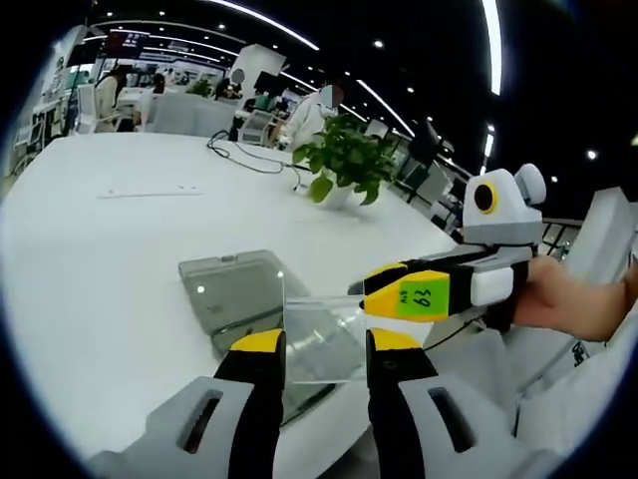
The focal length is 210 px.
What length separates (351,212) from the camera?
81.1 centimetres

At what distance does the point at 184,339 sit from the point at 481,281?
285 millimetres

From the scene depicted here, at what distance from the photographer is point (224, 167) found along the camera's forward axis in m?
0.637

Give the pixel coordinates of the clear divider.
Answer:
(321,334)

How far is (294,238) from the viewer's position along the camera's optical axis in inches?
18.68

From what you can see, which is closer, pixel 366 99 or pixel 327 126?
pixel 327 126

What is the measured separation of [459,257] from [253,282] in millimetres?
257

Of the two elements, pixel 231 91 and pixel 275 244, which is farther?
pixel 231 91

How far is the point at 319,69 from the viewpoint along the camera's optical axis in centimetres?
406.7

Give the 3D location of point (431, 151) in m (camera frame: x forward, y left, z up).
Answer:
(1.777, -1.076, 0.866)

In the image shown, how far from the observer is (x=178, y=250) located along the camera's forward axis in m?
0.283

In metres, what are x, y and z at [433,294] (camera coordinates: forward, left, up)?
(0.099, -0.059, -0.031)

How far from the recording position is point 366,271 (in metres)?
0.489

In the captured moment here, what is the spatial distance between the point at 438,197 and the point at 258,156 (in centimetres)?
515.6

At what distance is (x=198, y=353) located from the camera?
0.181 m

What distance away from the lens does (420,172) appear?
1.842 metres

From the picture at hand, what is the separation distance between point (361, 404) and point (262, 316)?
0.176 meters

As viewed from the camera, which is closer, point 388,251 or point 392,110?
point 388,251
